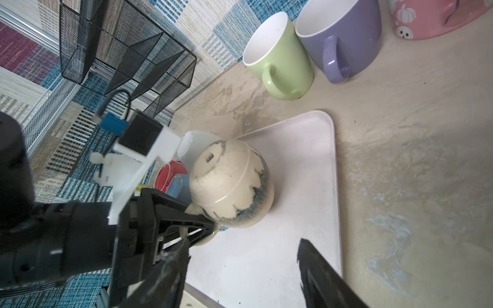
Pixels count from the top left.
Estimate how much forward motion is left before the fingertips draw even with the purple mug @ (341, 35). Approximately 165 mm.
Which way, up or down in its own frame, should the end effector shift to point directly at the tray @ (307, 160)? Down.
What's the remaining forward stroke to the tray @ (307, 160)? Approximately 154 mm.
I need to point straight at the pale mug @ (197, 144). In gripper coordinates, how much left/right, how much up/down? Left 82 mm, down 32 mm.
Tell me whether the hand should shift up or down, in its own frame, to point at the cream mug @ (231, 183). Down.
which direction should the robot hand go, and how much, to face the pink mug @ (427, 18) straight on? Right 186 mm, up 123 mm.
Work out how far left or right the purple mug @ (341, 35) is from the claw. Right 108 mm.
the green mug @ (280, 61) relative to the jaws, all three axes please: Right 50 mm, up 86 mm, forward 212 mm.
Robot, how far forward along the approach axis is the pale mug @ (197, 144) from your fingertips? Approximately 208 mm.
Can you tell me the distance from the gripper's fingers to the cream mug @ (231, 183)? Approximately 95 mm.
